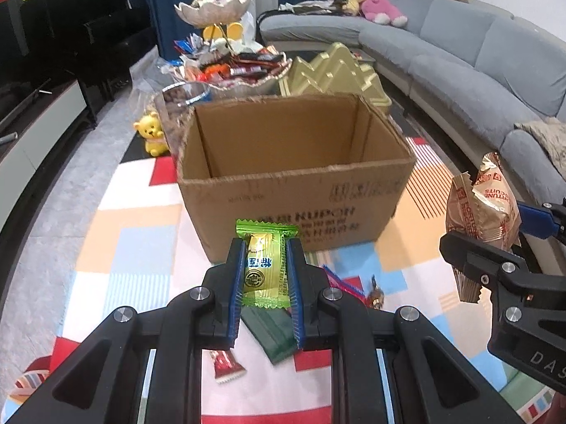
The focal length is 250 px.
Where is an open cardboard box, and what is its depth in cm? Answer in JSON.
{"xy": [297, 190], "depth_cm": 22.7}
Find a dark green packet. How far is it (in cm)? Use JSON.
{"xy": [275, 335], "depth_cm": 23.9}
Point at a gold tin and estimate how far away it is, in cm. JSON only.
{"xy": [335, 74], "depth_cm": 40.1}
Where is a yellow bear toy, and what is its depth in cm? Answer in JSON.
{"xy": [153, 136], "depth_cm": 47.3}
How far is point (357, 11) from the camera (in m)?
1.951
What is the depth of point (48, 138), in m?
0.990
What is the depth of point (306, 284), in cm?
8.3
